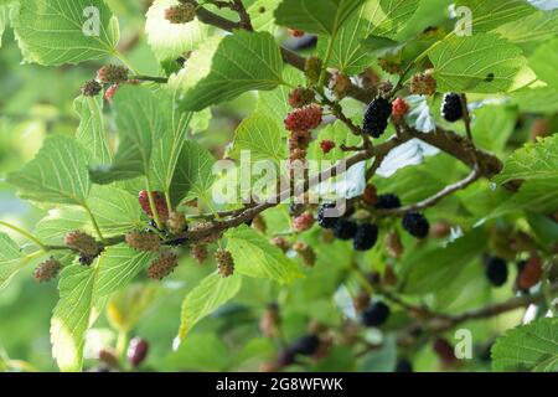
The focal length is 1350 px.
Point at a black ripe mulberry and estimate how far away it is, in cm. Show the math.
Position in the image: (377, 117)
Edges: (370, 134), (383, 98)
Apparent size = sqrt((383 - 370)^2 + (134 - 98)^2) = 38 px
Real size: about 1.9 cm
Distance from the camera = focal length * real size / apparent size = 1350 * 1.9 / 38 = 67.5 cm
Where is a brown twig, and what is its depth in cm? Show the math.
Position in the image: (434, 197)
Edges: (378, 214), (480, 175)
Apparent size = sqrt((480 - 378)^2 + (214 - 175)^2) = 109 px
Real size: about 6.3 cm
Distance from the camera = focal length * real size / apparent size = 1350 * 6.3 / 109 = 78.0 cm
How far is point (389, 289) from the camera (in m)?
1.028
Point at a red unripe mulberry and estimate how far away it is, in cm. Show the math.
Position in the image: (304, 118)
Edges: (285, 125), (323, 112)
Apparent size = sqrt((323 - 285)^2 + (125 - 112)^2) = 40 px
Real size: about 2.0 cm
Distance from the camera = focal length * real size / apparent size = 1350 * 2.0 / 40 = 67.5 cm
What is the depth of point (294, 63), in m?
0.705
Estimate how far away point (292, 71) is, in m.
0.713
